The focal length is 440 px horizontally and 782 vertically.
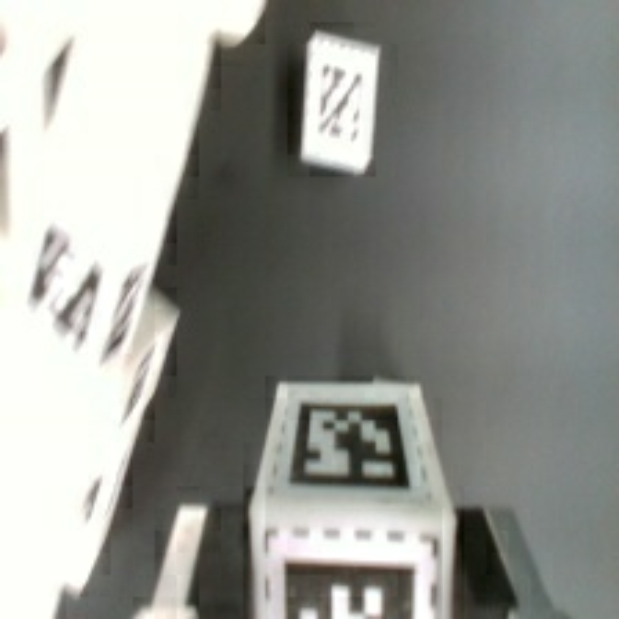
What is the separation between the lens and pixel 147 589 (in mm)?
257

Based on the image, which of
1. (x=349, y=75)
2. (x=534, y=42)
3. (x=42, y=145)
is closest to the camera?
(x=42, y=145)

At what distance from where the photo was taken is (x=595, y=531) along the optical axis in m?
0.258

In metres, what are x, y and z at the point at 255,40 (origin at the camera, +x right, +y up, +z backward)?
(-0.031, 0.079, -0.232)

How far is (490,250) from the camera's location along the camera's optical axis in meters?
0.243

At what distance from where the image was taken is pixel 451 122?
0.237m

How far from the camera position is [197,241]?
0.788ft

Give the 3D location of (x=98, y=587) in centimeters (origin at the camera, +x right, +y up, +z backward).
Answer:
(-12.7, -9.3, -25.7)

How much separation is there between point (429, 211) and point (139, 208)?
0.156 m

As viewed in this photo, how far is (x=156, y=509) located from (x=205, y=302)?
75 millimetres

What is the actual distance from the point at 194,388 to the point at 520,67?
204 mm

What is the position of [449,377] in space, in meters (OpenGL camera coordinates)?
(0.077, -0.023, -0.249)

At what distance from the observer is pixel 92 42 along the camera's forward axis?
5.40 inches

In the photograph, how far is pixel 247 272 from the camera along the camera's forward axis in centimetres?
24.2

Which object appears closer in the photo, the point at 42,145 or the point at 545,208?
the point at 42,145

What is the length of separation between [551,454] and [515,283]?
0.061 metres

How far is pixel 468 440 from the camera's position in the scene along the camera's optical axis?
0.252m

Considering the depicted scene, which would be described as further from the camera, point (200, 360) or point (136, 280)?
point (200, 360)

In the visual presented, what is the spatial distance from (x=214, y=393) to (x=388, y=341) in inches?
3.94

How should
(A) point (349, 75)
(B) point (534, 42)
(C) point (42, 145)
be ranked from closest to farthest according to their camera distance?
(C) point (42, 145) < (A) point (349, 75) < (B) point (534, 42)

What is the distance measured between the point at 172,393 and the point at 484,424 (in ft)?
0.586

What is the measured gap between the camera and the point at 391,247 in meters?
0.242

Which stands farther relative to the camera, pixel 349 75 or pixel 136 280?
pixel 349 75
